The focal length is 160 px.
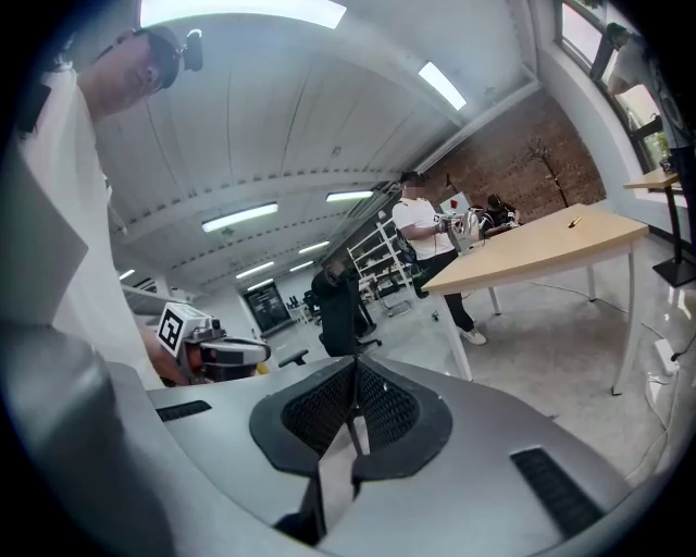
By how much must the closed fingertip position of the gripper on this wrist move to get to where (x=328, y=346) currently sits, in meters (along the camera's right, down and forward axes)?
(-0.165, 0.446, 1.032)

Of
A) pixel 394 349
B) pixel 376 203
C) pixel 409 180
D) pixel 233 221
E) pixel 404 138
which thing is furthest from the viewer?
pixel 376 203

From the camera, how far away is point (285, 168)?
2053mm

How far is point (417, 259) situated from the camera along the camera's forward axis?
1371mm

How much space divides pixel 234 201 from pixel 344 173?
1.98 m

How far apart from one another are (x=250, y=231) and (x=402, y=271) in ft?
12.45

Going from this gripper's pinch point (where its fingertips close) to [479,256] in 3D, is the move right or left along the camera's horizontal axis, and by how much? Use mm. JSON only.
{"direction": "right", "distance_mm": 745}

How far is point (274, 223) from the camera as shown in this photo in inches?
135.30

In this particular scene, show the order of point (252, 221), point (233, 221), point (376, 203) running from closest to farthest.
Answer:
point (233, 221)
point (252, 221)
point (376, 203)

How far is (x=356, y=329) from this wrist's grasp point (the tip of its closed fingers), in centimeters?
178.6

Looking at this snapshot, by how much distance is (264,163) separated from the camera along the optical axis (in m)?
1.78

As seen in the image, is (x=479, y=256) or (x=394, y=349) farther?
(x=394, y=349)

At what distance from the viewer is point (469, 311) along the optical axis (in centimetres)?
160.3

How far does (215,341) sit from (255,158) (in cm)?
233.4

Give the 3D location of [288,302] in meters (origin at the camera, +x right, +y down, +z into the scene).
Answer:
(-1.990, 0.789, 4.919)

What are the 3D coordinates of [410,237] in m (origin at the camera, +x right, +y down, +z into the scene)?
(0.467, -0.323, 1.277)

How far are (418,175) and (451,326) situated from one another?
1.22 metres

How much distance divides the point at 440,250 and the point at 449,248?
103mm

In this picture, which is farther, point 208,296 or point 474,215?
point 208,296

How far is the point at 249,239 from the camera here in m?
3.48

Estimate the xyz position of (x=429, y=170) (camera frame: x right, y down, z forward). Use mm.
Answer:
(1734, -2446, 3180)

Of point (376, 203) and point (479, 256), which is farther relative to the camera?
point (376, 203)

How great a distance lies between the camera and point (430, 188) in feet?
10.98

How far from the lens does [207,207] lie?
1810 millimetres

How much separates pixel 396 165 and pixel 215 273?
566.7 cm

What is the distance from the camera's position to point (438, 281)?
79.6 centimetres

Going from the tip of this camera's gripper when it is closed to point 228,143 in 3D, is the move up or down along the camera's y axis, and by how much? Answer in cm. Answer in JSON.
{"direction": "up", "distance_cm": 147.7}
